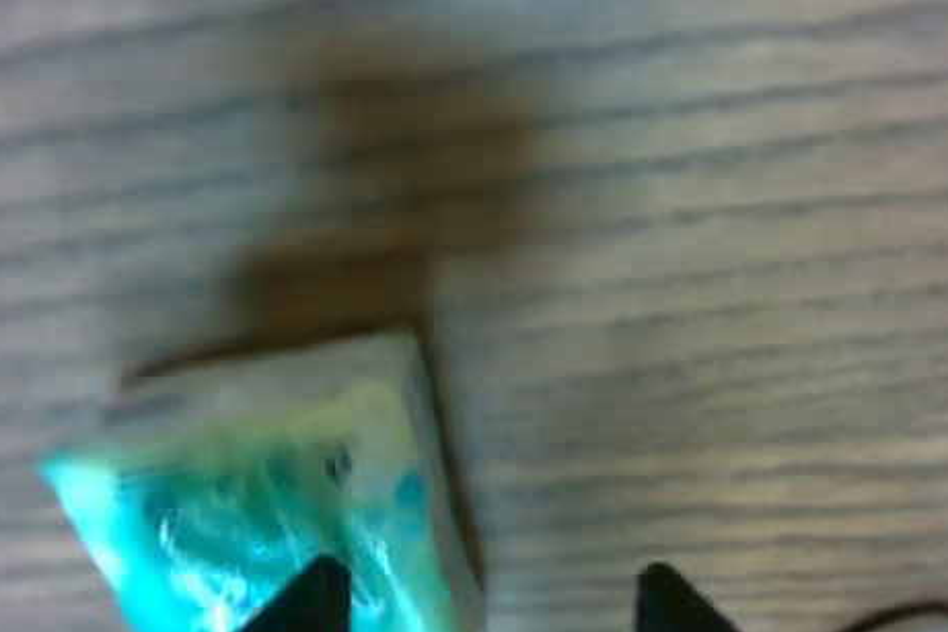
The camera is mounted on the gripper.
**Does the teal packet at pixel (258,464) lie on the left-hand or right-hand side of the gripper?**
It's left for the teal packet at pixel (258,464).

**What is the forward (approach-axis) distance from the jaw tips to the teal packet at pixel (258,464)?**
Estimated 0.8 centimetres.

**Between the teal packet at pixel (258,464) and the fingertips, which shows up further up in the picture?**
The teal packet at pixel (258,464) is further up in the picture.

